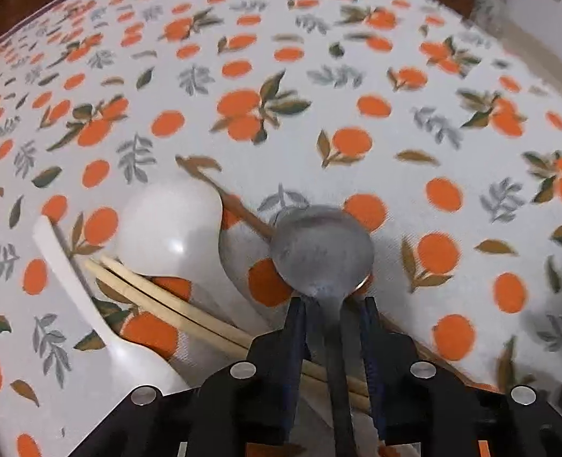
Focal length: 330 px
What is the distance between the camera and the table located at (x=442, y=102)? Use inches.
Its depth is about 7.4 inches.
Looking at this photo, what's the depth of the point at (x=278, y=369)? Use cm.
It's about 8.2 centimetres away.
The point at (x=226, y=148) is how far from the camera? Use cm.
That's 17.4 centimetres.
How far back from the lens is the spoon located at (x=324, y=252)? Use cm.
Roughly 13.1 centimetres.
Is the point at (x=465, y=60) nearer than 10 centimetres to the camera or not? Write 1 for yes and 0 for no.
0
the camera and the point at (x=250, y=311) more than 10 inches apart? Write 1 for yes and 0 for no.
0
